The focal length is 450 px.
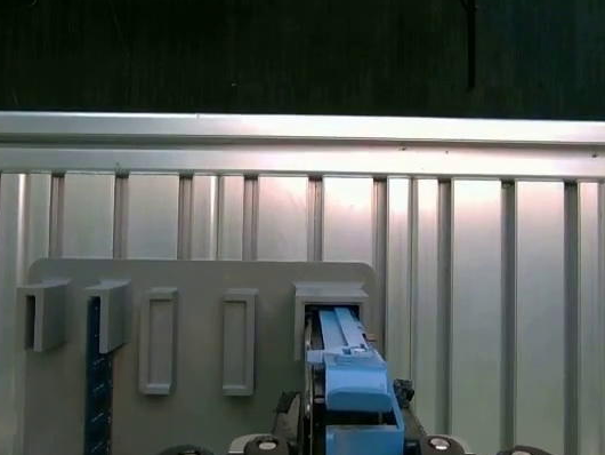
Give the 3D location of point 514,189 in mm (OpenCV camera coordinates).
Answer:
(133, -24, 278)

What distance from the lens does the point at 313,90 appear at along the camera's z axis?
1099 mm

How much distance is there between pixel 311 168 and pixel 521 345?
0.17m

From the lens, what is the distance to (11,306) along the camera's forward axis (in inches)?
10.89

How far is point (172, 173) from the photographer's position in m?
0.28

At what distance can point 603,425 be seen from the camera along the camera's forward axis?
0.27 m

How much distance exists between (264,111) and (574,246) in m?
0.92

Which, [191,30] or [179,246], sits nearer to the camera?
[179,246]

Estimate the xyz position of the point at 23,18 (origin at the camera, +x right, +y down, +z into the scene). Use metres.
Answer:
(-0.692, -0.517, 1.116)

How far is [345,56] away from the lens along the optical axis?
3.607ft

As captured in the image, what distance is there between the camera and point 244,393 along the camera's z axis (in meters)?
0.26

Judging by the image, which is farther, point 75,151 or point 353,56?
point 353,56

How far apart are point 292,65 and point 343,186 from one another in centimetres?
90.4

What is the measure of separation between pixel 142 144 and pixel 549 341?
0.28m

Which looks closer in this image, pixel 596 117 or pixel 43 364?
pixel 43 364

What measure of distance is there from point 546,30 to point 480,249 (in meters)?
1.10

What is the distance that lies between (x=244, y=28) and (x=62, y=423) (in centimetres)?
103.0

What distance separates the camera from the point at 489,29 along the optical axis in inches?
43.58

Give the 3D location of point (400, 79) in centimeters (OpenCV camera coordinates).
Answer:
(24.1, -36.4, 109.8)

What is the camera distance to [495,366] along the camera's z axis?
0.27 m

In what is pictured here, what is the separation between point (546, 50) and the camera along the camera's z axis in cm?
110.7
